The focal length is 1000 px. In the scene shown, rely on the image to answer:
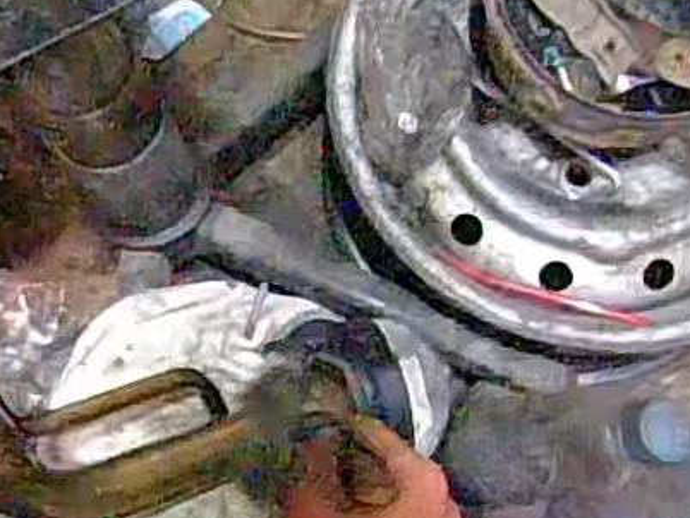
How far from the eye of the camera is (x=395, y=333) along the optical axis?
636mm

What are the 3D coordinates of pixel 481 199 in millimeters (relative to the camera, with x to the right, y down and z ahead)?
(88, -38, 652)

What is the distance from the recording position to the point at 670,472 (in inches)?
27.59

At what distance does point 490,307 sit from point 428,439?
0.091m

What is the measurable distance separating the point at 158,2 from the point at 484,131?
1.037ft

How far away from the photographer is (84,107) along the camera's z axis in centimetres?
77.0

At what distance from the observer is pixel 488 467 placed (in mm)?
698

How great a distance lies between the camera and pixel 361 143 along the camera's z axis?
65.8cm

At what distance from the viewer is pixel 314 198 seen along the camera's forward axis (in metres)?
0.791

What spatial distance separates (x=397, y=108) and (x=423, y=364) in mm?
170

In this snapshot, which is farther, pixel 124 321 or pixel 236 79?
pixel 236 79

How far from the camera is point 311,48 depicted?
2.737 feet

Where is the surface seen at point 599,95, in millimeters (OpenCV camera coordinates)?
(164, -106, 659)

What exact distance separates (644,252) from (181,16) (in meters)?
0.423

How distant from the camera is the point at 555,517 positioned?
0.680 meters

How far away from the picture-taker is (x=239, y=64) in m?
0.833

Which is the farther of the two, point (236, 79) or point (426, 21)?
point (236, 79)

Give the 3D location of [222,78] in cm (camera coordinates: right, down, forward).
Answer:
(-10.2, -14.9, 83.1)

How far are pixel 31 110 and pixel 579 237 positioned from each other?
418mm

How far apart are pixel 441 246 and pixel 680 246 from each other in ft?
0.501

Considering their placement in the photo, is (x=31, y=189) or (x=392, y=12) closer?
(x=392, y=12)
